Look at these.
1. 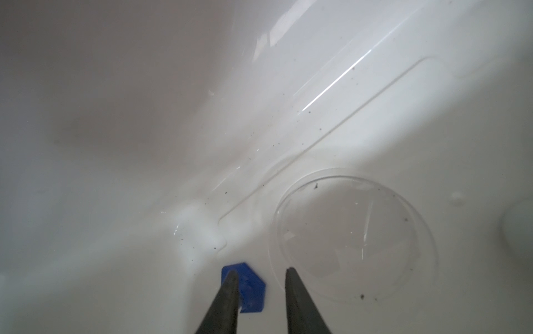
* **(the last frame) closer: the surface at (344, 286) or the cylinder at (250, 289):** surface at (344, 286)
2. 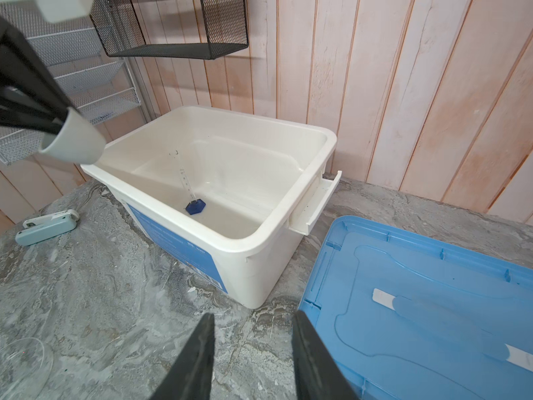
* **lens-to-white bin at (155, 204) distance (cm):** 23.7
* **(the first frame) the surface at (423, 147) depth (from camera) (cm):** 10.1
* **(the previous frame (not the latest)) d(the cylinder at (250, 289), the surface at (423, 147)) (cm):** 14.5
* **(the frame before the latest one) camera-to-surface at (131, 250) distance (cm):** 20.2
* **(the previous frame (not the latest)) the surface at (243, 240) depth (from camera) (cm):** 15.0
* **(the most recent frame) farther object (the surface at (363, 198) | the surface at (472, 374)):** surface at (363, 198)
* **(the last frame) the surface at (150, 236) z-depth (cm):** 39.4
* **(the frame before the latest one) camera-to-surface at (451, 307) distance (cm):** 10.7
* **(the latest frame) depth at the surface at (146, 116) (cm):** 74.2
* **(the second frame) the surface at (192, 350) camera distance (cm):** 7.1
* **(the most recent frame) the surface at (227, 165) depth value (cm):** 47.8
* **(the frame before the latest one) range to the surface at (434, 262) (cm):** 10.7
